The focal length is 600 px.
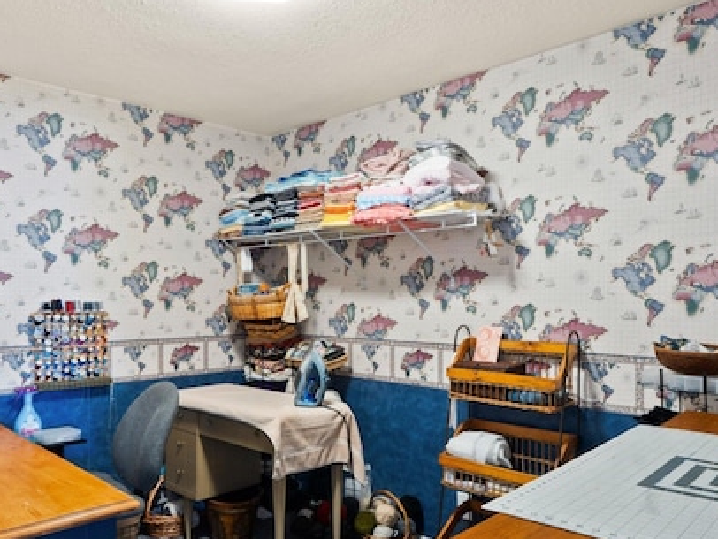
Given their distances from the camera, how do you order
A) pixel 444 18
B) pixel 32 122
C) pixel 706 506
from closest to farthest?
1. pixel 706 506
2. pixel 444 18
3. pixel 32 122

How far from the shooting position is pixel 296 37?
2.55m

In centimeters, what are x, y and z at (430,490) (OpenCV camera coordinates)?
(36, 113, 307)

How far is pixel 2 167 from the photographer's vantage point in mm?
2878

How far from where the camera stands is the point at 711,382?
2.14 m

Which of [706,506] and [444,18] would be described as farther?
[444,18]

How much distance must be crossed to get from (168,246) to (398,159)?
1482 millimetres

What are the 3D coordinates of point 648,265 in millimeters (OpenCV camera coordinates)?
(1135, -10, 2480)

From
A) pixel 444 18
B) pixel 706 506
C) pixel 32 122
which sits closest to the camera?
pixel 706 506

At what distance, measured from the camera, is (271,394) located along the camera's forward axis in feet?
10.5

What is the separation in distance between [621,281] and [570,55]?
1.00 meters

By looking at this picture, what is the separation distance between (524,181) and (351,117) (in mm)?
1204

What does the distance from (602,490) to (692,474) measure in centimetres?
26

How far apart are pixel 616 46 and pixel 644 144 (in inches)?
16.9

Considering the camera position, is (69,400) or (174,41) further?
(69,400)

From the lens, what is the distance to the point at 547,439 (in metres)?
2.59

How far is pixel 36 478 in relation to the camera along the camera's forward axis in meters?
1.77

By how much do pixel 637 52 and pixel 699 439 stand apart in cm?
157

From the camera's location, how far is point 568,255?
106 inches

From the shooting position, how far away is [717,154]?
2.34 meters

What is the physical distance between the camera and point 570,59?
272cm

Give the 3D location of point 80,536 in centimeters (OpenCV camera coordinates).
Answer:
(-72, 69, 149)

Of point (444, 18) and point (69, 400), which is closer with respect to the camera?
point (444, 18)
